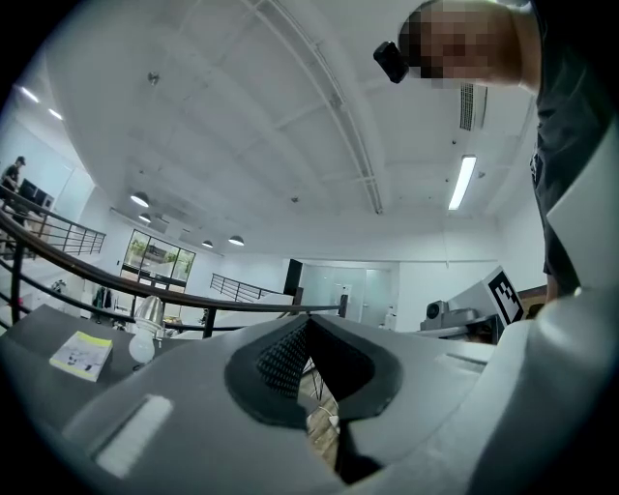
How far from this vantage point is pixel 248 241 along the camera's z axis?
6.15 m

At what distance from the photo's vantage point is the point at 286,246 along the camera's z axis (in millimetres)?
4903

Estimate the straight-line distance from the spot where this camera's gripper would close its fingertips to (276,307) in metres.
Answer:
1.64

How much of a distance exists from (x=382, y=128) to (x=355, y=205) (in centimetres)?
229.3

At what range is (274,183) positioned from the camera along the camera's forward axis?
365.6 centimetres

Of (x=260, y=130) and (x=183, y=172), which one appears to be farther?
(x=183, y=172)

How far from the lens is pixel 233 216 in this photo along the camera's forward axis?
5.37m

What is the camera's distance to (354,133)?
187.8 cm

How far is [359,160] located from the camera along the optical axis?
233.6 cm

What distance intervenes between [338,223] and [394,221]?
1534 mm

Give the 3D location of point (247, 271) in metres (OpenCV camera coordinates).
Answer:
(-2.621, 1.171, 5.868)

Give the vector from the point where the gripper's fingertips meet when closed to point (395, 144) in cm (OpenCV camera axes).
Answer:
(139.4, -167.2, 179.3)

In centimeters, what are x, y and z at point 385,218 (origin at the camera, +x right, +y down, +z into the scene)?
(198.2, -66.7, 350.2)

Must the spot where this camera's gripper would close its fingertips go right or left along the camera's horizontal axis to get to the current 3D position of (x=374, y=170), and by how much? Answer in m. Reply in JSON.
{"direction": "right", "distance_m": 1.170}

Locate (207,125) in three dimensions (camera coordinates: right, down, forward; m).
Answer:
(-2.018, -2.365, 2.066)

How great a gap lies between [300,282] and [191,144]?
19.491 ft

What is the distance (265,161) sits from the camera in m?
2.98

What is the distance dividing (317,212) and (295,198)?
74.41 inches

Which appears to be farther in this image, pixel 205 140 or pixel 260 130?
pixel 205 140

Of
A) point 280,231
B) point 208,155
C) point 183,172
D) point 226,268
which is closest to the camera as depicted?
point 208,155

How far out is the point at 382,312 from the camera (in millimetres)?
4451

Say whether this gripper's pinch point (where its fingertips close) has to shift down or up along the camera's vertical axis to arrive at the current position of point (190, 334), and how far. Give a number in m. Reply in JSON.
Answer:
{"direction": "down", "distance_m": 0.937}

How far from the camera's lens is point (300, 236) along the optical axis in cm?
472.1

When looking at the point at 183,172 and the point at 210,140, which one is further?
the point at 183,172

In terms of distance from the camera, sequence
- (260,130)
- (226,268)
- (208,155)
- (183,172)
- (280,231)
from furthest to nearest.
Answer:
1. (226,268)
2. (280,231)
3. (183,172)
4. (208,155)
5. (260,130)

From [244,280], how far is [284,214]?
3.31 meters

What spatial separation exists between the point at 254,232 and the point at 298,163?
4047 millimetres
